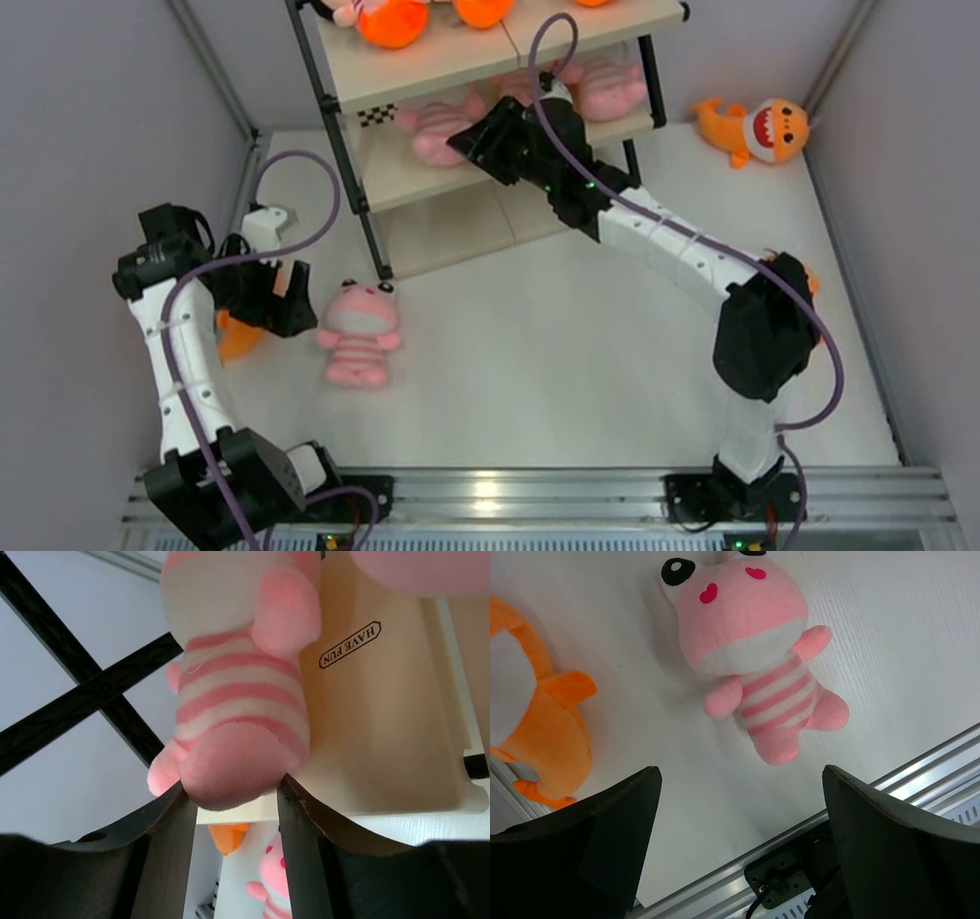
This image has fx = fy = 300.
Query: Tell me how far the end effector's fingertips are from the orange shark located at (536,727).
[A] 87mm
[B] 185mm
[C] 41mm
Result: B
